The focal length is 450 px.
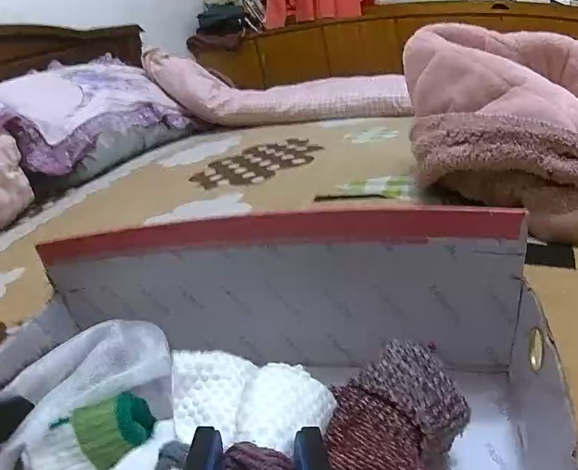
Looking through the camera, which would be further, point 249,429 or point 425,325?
point 425,325

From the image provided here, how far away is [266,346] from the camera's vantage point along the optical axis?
0.24 metres

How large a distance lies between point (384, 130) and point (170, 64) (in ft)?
2.40

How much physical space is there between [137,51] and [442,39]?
6.335 feet

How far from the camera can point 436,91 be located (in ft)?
1.35

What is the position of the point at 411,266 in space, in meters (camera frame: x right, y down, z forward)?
(0.053, 0.012, 0.189)

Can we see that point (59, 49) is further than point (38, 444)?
Yes

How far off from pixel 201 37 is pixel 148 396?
2592 mm

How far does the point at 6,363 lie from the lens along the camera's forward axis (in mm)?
219

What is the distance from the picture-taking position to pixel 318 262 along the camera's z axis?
0.668ft

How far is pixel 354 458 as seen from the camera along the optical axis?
4.80 inches

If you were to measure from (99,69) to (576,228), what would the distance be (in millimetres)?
1243

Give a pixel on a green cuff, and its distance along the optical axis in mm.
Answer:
(111, 427), 162 mm

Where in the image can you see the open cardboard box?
[546, 420]

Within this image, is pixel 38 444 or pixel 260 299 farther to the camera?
pixel 260 299

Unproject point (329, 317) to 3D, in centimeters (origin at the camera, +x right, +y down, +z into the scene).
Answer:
(2.0, 4.0, 21.6)

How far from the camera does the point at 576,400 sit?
17.3 cm

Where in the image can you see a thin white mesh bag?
(89, 362)

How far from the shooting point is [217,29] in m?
2.40

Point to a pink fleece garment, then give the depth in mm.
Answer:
(575, 144), 300 mm

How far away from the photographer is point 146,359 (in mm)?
195
